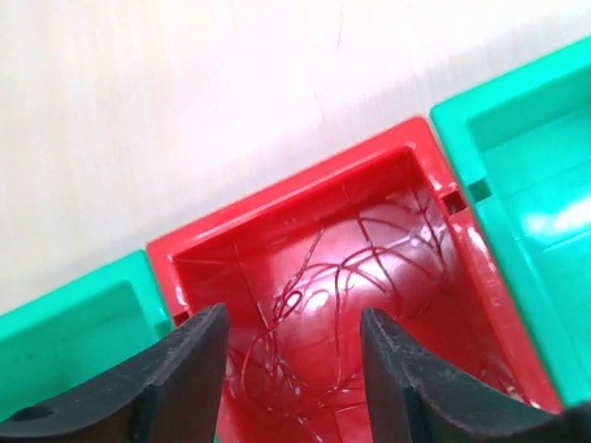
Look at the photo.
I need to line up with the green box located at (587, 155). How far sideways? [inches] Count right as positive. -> +5.4
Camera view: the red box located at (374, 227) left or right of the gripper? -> right
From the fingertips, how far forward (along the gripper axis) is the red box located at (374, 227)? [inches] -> 3.7
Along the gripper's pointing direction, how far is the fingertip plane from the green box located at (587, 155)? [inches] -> 4.3
